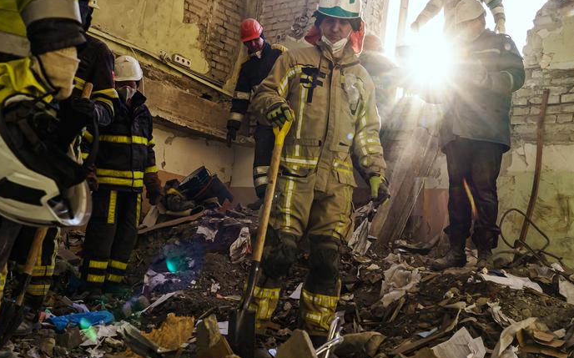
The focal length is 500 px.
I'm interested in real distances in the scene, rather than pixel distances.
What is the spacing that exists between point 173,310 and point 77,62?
2521 millimetres

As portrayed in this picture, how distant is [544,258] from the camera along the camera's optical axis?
4.82m

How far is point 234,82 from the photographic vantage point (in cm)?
845

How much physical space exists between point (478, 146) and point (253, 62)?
2.83m

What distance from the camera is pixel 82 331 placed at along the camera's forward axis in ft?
9.63

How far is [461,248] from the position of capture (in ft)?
14.5

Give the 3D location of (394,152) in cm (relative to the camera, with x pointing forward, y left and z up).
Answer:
(612, -131, 33)

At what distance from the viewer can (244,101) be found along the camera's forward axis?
6.04m

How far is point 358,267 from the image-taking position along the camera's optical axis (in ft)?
15.3

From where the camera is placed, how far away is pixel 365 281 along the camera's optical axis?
4.29 meters

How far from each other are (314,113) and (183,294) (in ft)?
6.32

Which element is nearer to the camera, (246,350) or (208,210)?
(246,350)

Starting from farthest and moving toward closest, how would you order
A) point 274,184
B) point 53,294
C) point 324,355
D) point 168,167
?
point 168,167 → point 53,294 → point 274,184 → point 324,355

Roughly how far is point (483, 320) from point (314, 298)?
43.6 inches

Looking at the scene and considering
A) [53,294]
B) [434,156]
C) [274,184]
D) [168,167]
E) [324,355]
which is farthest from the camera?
[168,167]

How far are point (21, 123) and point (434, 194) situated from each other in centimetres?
482

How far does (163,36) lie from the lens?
7641 millimetres

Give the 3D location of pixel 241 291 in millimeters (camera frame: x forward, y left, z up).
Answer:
(4390, 393, -973)

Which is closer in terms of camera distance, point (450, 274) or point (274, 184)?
point (274, 184)

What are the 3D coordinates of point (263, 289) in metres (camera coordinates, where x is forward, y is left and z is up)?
(2.95, 0.14, -0.64)

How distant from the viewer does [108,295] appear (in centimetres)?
391

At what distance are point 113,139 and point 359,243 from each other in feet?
8.67

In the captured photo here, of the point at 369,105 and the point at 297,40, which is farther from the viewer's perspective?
the point at 297,40
